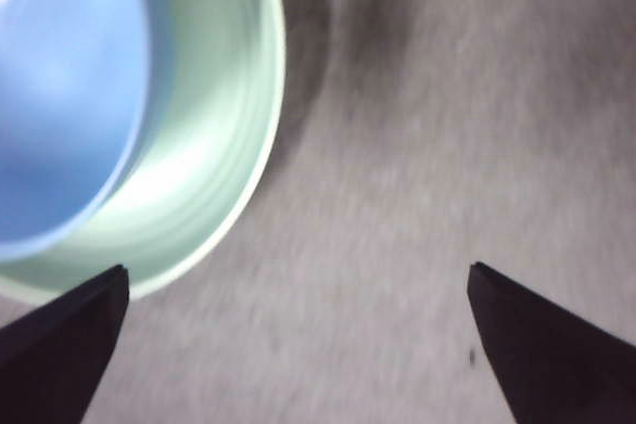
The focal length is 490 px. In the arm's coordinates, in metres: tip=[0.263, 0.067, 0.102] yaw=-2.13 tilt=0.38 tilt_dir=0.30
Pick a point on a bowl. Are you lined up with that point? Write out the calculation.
Bowl: at (28, 88)
Where the gripper would land: (354, 213)
Error right in the picture ≈ -0.143 m
Error up in the picture ≈ 0.047 m
Picture right, in the arm's axes = (cos(yaw), sin(yaw)) = (cos(-2.13), sin(-2.13)) = (-0.531, -0.848)
Picture up, in the arm's axes = (-sin(yaw), cos(yaw)) = (0.848, -0.531)
Move = error right × picture right + error up × picture up = -0.143 × (-0.531, -0.848) + 0.047 × (0.848, -0.531) = (0.116, 0.096) m
New position = tip + move = (0.263, 0.067) + (0.116, 0.096) = (0.379, 0.163) m
Length of the move = √(0.116² + 0.096²) = 0.151 m
Lined up (within 0.02 m)? 0.151 ≥ 0.02, so no
